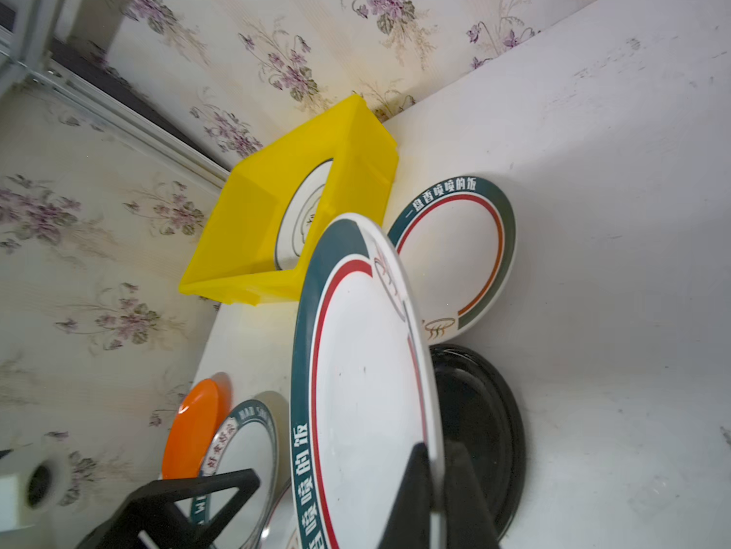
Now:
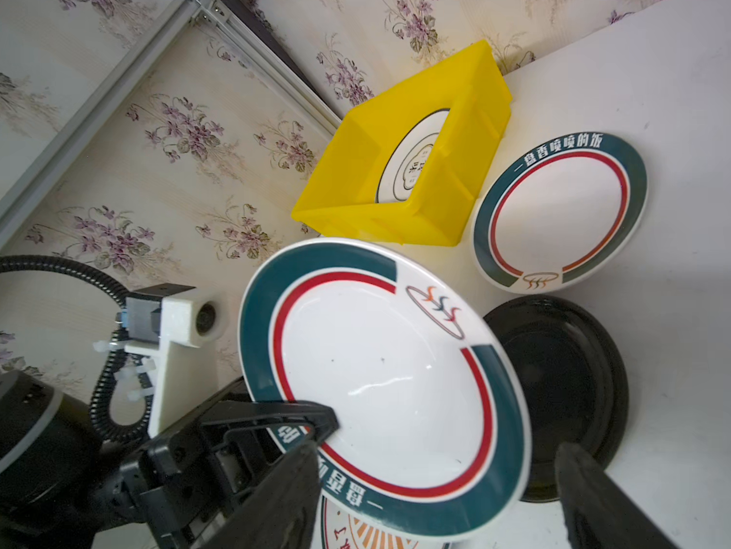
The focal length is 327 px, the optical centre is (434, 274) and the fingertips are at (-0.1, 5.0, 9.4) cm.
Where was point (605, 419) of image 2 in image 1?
[507, 462]
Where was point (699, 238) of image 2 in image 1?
[562, 269]
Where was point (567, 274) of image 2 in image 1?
[462, 319]
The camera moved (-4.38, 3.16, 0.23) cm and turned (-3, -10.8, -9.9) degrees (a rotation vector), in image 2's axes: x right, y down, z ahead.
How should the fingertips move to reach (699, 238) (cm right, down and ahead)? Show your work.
Match in image 1: (562, 269)
Lens distortion: small
Corrected for the turn = (562, 269) rotated by (3, 10.8, 9.9) degrees = (640, 281)
Disparity in x = 640 - 699 = -59 px
Pixels from centre = 640 - 434 = 206 px
Depth = (focal length * move right - pixels from centre * move ahead) / disparity = (327 * (-4.38) - 206 * 0.23) / (-59) = (-1432.26 - 47.38) / (-59) = -1479.64 / (-59) = 25.1 cm
Right of the camera ~ 20.4 cm
Down from the camera ~ -2.6 cm
Offset = (right, down, depth) - fingertips = (20.4, -2.6, 25.1) - (-0.1, 5.0, 9.4) = (20.5, -7.6, 15.7) cm
Between the fingers? no
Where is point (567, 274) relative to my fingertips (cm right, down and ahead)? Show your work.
Match in image 1: (462, 319)
Lens distortion: small
Corrected for the turn = (462, 319) rotated by (3, 10.8, 9.9) degrees = (518, 313)
Disparity in x = 518 - 567 = -49 px
Pixels from centre = 518 - 434 = 84 px
Depth = (focal length * move right - pixels from centre * move ahead) / disparity = (327 * (-4.38) - 84 * 0.23) / (-49) = (-1432.26 - 19.32) / (-49) = -1451.58 / (-49) = 29.6 cm
Right of the camera = (x - centre x) * depth / focal length = (567 - 434) * 29.6 / 327 = 12.0 cm
Down from the camera = (y - centre y) * depth / focal length = (274 - 274) * 29.6 / 327 = 0.0 cm
Offset = (right, down, depth) - fingertips = (12.0, 0.0, 29.6) - (-0.1, 5.0, 9.4) = (12.1, -5.0, 20.2) cm
Between the fingers? no
